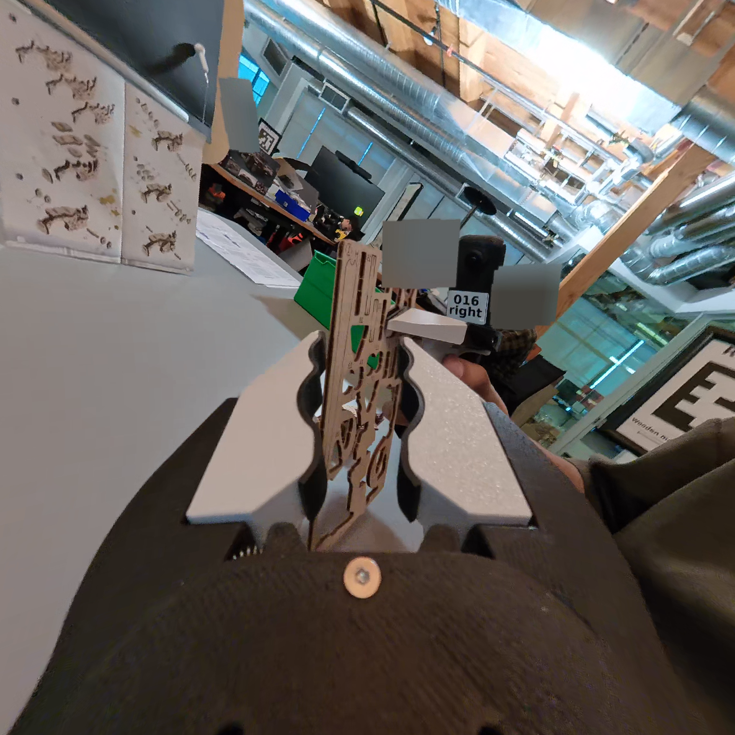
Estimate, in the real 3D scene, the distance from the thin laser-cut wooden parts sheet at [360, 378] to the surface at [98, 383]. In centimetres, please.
The distance is about 16.8 cm.
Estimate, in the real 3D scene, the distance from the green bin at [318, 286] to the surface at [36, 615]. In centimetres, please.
The distance is about 53.1 cm.
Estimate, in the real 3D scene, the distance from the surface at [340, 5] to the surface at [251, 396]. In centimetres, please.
The distance is about 684.1 cm.
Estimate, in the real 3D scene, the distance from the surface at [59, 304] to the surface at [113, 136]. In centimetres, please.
The distance is about 17.9 cm.
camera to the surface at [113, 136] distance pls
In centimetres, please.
The surface at [113, 136] sits about 28.4 cm away.
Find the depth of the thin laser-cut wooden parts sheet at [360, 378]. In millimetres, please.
Around 161 mm.
